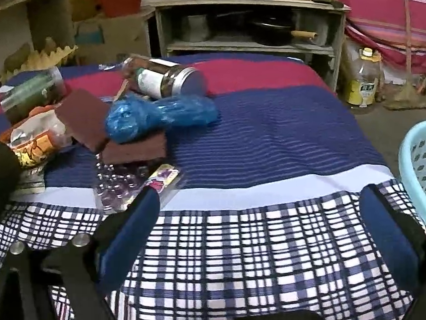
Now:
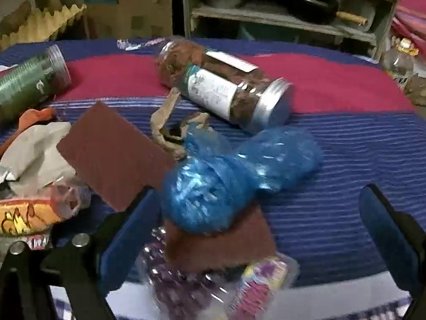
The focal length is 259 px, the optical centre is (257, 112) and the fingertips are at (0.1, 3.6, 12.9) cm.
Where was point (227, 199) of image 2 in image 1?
[134, 118]
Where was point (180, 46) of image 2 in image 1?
[135, 60]
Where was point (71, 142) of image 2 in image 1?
[63, 109]
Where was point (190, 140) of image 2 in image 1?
[124, 98]
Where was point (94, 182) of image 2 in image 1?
[74, 129]
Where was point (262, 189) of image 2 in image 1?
[163, 121]
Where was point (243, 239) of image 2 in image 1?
[146, 147]
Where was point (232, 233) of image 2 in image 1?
[139, 143]
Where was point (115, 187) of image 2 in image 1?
[86, 132]
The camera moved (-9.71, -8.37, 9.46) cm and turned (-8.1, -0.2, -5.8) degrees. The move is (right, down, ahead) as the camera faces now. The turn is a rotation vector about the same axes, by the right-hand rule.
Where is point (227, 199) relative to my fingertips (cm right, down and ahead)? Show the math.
In image 1: (134, 118)
Lens distortion: large, but it mostly cancels out here
Corrected for the turn = (134, 118) rotated by (8.1, 0.2, 5.8) degrees = (136, 69)
Parallax in y = 69 - 199 = -130 px
Pixels from centre = 69 - 112 = -43 px
Depth = (focal length · move down - pixels from centre · move ahead) / parallax = (259 · (-8.37) - (-43) · 9.46) / (-130) = (-2167.83 - (-406.78)) / (-130) = -1761.05 / (-130) = 13.5 cm
Right of the camera ≈ -1.7 cm
Down from the camera ≈ 4.8 cm
Offset = (right, down, depth) - fingertips = (-1.7, 4.8, 13.5) - (0.1, 3.6, 12.9) = (-1.8, 1.2, 0.6) cm
Between the fingers? maybe
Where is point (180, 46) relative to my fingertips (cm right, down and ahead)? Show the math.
In image 1: (135, 60)
Lens distortion: too large to triangulate
Depth by eye ≈ 25.8 cm
Right of the camera ≈ -8.2 cm
Down from the camera ≈ -6.9 cm
Offset = (right, down, depth) - fingertips = (-8.2, -6.9, 25.8) - (0.1, 3.6, 12.9) = (-8.3, -10.5, 12.9) cm
Between the fingers? no
